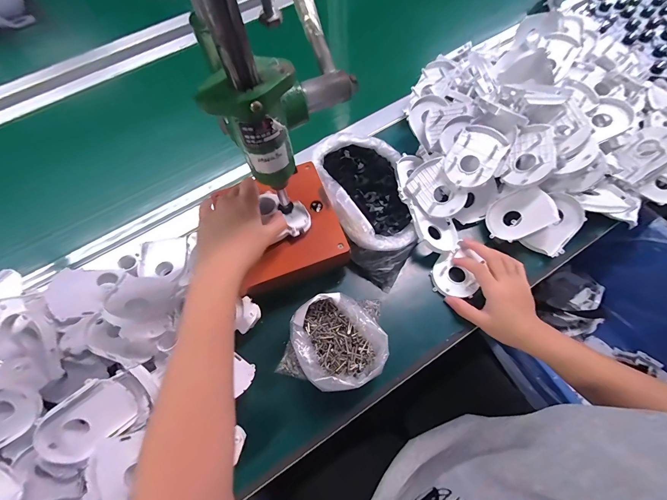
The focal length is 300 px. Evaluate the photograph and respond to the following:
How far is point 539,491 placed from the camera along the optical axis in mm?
234

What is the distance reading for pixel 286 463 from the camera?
343 mm

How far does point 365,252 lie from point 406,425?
341 millimetres

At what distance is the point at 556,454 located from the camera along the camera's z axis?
0.243 m

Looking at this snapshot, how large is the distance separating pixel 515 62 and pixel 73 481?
0.791 meters

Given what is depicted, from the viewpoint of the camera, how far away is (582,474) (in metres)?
0.223

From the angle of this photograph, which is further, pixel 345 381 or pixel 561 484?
pixel 345 381

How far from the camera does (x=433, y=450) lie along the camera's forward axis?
391 mm

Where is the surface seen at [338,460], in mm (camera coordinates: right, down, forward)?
(9, 360, 515)

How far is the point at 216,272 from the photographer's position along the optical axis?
11.74 inches

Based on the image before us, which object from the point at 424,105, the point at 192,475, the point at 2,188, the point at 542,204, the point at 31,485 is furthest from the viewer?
the point at 2,188

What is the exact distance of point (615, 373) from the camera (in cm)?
34.2

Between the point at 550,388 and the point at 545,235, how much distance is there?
27.6cm

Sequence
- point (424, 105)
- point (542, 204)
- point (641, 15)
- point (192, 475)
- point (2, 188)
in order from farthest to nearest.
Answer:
point (2, 188), point (641, 15), point (424, 105), point (542, 204), point (192, 475)

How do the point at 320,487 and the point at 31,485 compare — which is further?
the point at 320,487

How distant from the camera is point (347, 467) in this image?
51.1 cm

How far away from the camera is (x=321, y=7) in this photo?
2.748 feet

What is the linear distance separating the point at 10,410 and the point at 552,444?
50.5 cm

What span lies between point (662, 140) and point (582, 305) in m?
0.422

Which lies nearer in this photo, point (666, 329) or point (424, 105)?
point (424, 105)

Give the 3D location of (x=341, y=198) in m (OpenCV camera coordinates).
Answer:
(0.010, -0.073, 0.422)

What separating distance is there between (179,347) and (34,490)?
23.3 centimetres

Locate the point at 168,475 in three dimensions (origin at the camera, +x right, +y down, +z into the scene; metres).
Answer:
(-0.117, 0.160, 0.214)
